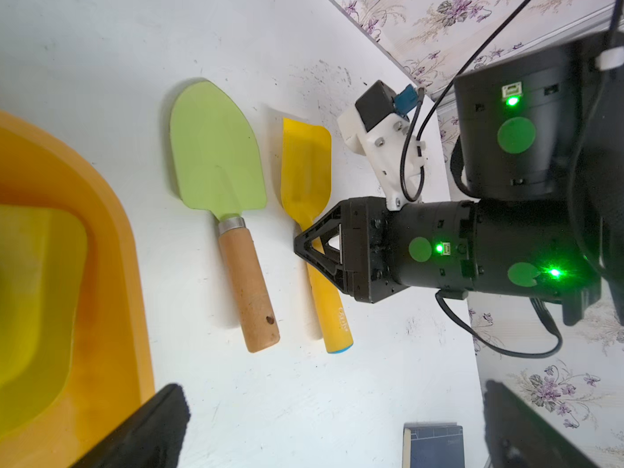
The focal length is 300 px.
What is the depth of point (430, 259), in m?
0.190
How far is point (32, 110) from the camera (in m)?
0.155
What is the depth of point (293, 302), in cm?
26.9
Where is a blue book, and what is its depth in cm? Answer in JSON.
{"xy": [433, 445], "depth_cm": 40.4}
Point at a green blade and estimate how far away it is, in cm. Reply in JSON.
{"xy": [214, 142], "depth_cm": 22.7}
